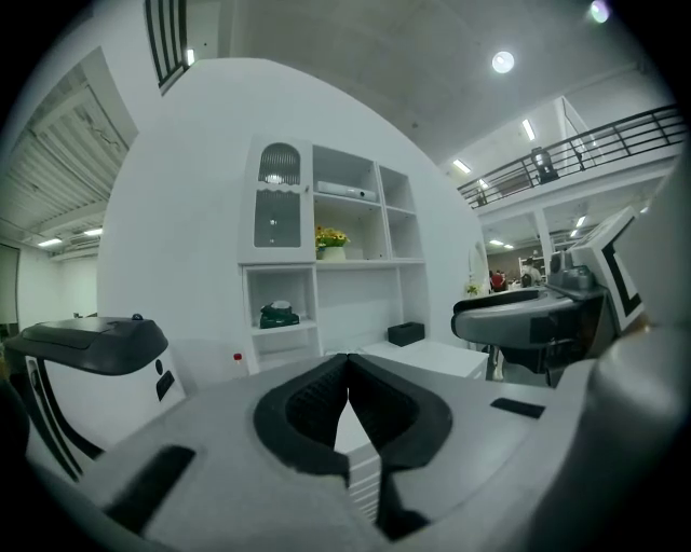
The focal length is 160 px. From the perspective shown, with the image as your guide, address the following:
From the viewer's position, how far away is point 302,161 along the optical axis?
66.9cm

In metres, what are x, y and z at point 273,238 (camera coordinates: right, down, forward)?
(-0.280, -0.143, 0.592)

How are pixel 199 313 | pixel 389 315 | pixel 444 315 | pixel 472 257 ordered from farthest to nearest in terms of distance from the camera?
1. pixel 472 257
2. pixel 444 315
3. pixel 389 315
4. pixel 199 313

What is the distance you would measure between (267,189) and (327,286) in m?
0.578

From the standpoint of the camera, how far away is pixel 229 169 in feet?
2.432

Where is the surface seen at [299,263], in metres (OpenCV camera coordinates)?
(-0.186, -0.048, 0.633)

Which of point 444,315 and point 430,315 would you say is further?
point 444,315

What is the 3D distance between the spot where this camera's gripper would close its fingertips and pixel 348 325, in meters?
0.873

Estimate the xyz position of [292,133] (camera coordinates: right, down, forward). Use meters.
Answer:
(-0.391, -1.032, 0.922)

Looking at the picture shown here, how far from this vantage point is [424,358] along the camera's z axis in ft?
2.370

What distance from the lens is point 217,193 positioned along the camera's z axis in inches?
28.00

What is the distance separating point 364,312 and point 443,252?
1.022 meters

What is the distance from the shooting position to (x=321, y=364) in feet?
0.299

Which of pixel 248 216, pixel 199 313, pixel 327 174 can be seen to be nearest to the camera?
pixel 248 216

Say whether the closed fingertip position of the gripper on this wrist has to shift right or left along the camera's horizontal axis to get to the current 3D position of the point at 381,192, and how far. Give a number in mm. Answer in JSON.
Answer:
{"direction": "right", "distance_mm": 197}

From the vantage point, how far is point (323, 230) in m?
0.765

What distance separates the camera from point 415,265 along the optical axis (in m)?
1.035

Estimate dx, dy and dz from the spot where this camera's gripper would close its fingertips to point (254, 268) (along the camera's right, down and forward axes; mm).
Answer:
(-353, -78, 454)

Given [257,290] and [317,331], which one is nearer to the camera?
[317,331]

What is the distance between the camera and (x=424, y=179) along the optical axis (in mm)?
1485

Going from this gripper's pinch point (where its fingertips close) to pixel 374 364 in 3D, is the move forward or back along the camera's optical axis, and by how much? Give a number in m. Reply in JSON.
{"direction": "back", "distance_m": 0.019}

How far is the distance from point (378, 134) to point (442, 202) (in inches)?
38.93

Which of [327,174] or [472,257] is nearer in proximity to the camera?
[327,174]

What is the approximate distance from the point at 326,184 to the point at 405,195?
1.958ft

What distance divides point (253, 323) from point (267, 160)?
28.27 inches

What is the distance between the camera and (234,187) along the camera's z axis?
2.471ft

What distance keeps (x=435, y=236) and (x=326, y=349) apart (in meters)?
1.339
